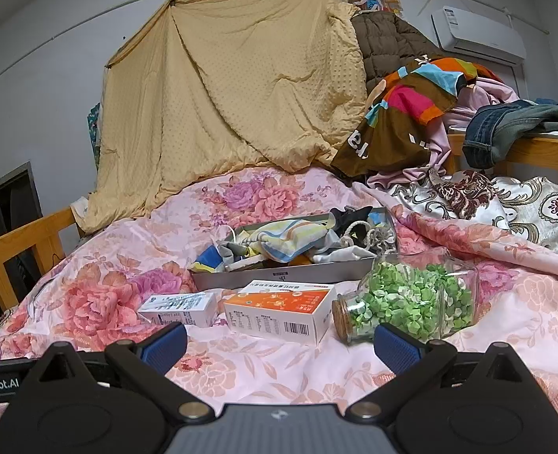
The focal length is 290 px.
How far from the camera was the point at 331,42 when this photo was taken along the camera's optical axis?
0.907 metres

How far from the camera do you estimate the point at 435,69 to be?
2.154 ft

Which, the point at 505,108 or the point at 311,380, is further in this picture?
the point at 505,108

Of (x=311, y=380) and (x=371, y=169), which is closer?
(x=311, y=380)

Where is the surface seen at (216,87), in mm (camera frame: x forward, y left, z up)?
(1104, 257, 581)

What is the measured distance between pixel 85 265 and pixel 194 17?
131.4 centimetres

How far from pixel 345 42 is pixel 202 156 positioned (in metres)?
0.651

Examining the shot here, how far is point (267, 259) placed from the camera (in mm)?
461

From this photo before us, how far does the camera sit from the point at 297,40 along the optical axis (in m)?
1.131

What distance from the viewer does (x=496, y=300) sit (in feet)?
0.829

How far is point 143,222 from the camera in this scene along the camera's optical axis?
81.5cm

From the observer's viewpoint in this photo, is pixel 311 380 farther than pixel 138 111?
No

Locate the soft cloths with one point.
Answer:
(289, 240)

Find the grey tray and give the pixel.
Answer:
[277, 276]

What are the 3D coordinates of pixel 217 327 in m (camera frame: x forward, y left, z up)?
(0.355, 0.080, -0.127)

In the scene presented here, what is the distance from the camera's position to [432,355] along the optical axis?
7.4 centimetres

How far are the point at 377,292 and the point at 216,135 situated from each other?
36.17 inches

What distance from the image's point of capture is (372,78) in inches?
35.02

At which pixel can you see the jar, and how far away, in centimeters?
(412, 299), 27.1 centimeters

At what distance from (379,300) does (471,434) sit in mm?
264
